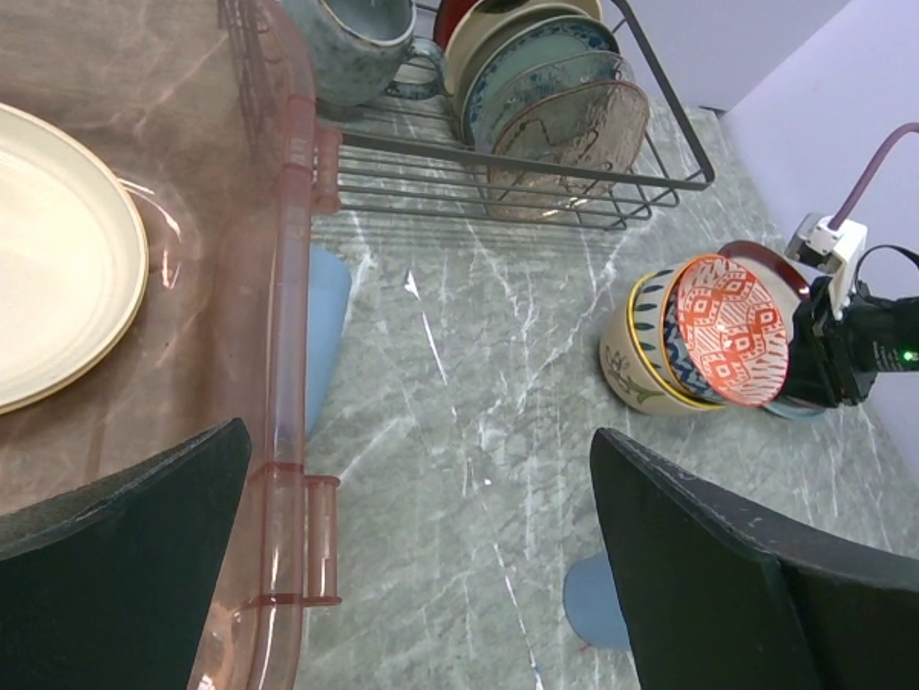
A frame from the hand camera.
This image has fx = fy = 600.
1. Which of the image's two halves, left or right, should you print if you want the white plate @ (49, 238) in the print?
left
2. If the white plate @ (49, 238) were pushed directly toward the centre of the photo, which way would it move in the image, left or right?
right
